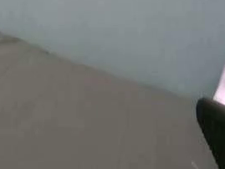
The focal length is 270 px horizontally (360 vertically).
> The seat cushion seen at (x=54, y=155) is how far from the camera?
(a) 42.7 cm
(b) 78.4 cm
(c) 12.7 cm
(d) 23.2 cm
(a)
> Which of the surface at (x=149, y=114) and the surface at (x=0, y=154) is at the greater distance from the camera?
(a) the surface at (x=149, y=114)
(b) the surface at (x=0, y=154)
(a)
> Is the surface at (x=2, y=79) set back farther from the camera than the surface at (x=23, y=6)?
(a) Yes
(b) No
(b)
> What distance is there between the seat cushion seen at (x=54, y=155) and the surface at (x=48, y=64)?
(a) 13.5 cm
(b) 29.0 cm
(b)
> I'd like to know how much farther the surface at (x=85, y=116) is than the surface at (x=17, y=133) from where the camera is.
(a) 16.7 cm
(b) 54.7 cm
(c) 30.2 cm
(d) 9.2 cm
(d)
> So how far is the surface at (x=17, y=133) from the surface at (x=0, y=154)?
(a) 1.6 cm
(b) 2.9 cm
(c) 5.2 cm
(d) 0.9 cm
(c)
> What depth would a depth sensor at the camera report for the surface at (x=48, y=64)?
(a) 67.9 cm
(b) 37.8 cm
(c) 121.8 cm
(a)
> Kindly provide the distance between the surface at (x=149, y=114) and the surface at (x=85, y=116).
(a) 30.8 cm
(b) 14.8 cm
(c) 7.1 cm
(b)
